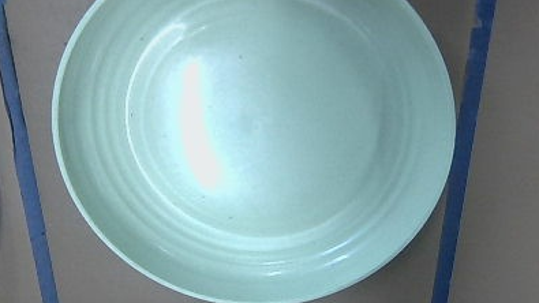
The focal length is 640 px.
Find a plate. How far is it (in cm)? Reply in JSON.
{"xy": [251, 111], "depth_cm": 32.5}
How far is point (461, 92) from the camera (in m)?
0.33
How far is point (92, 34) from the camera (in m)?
0.29
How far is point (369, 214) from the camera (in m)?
0.34
